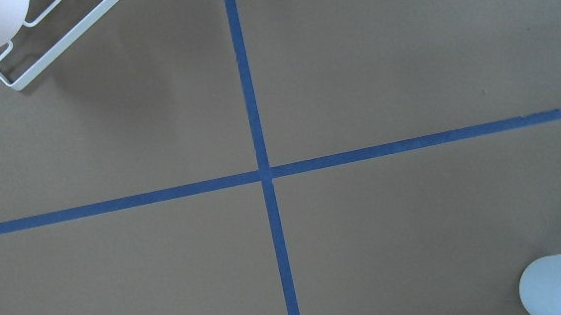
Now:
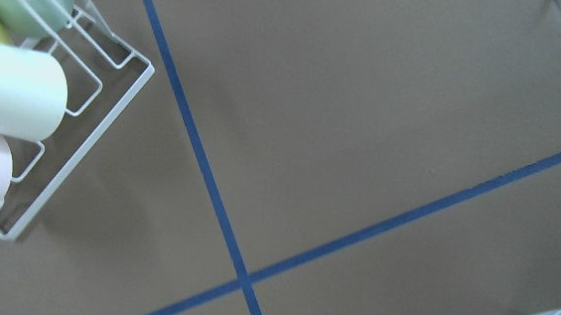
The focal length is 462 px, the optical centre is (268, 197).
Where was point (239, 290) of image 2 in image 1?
[258, 182]
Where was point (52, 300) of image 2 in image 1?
[56, 163]
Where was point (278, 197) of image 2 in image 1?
[314, 91]
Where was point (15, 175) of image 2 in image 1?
[28, 19]
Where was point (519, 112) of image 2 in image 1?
out of view
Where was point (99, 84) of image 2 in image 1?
out of view
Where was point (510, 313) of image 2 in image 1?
[535, 250]
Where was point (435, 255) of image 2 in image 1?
[470, 179]
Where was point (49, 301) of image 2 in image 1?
[53, 163]
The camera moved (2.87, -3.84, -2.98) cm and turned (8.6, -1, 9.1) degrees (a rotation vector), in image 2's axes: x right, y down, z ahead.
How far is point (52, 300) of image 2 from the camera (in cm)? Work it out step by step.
Match in image 1: (56, 163)
Lens distortion: small
With the camera's turn undone = (56, 163) rotated by (-8.6, 1, -9.1) degrees = (67, 265)
Parallax in y = 265 − 300 = -35 px
Pixels from centre = 265 − 197 = 68 px
Depth = (focal length × move down − pixels from centre × move ahead) / parallax = (462 × (-3.84) − 68 × (-2.98)) / (-35) = (-1774.08 − (-202.64)) / (-35) = -1571.44 / (-35) = 44.9 cm
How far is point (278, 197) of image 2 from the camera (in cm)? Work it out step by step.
Match in image 1: (314, 91)
Lens distortion: small
With the camera's turn undone = (314, 91) rotated by (-8.6, 1, -9.1) degrees = (309, 155)
Parallax in y = 155 − 197 = -42 px
Pixels from centre = 155 − 197 = -42 px
Depth = (focal length × move down − pixels from centre × move ahead) / parallax = (462 × (-3.84) − (-42) × (-2.98)) / (-42) = (-1774.08 − 125.16) / (-42) = -1899.24 / (-42) = 45.2 cm
